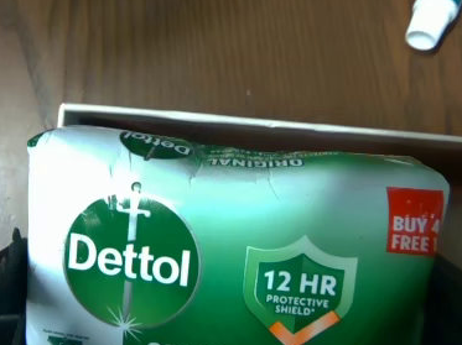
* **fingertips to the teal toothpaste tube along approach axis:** 14.3 cm.
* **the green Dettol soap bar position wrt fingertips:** Left 0.1 cm / up 1.9 cm / back 1.3 cm.
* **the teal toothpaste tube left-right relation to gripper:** Right.
